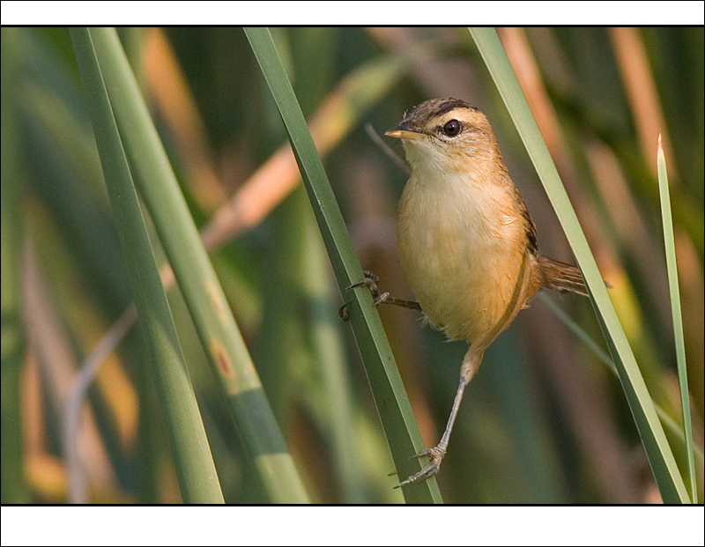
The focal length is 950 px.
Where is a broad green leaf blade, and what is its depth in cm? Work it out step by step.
Pixel: (347, 275)
Edge pixels: (259, 28), (428, 500)
Span in the image = sqrt((428 - 259)^2 + (500 - 28)^2) = 501 px
True span: about 11.1 cm
Distance = focal length * true span / span in the image = 950 * 11.1 / 501 = 21.0 cm
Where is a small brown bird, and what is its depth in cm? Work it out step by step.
Pixel: (465, 239)
Edge pixels: (436, 471), (449, 99)
Span in the image = sqrt((449 - 436)^2 + (471 - 99)^2) = 372 px
True span: about 9.9 cm
Distance = focal length * true span / span in the image = 950 * 9.9 / 372 = 25.3 cm
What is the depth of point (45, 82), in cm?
31.7
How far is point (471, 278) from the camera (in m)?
0.251
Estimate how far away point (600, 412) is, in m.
0.305
